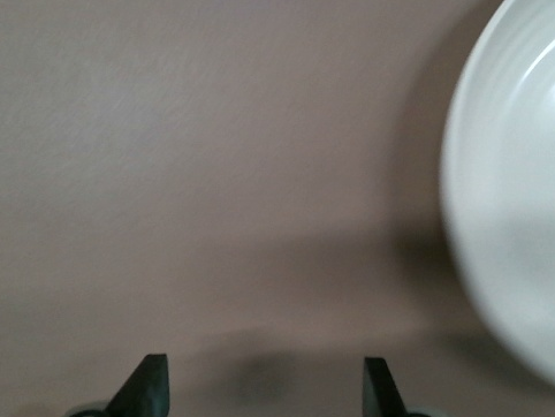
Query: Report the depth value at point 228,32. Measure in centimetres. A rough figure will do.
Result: 19 cm.
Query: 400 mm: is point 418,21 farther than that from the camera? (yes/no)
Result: No.
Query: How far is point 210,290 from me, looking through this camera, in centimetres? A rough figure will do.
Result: 20 cm.
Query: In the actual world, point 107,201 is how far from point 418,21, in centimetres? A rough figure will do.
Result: 16 cm.
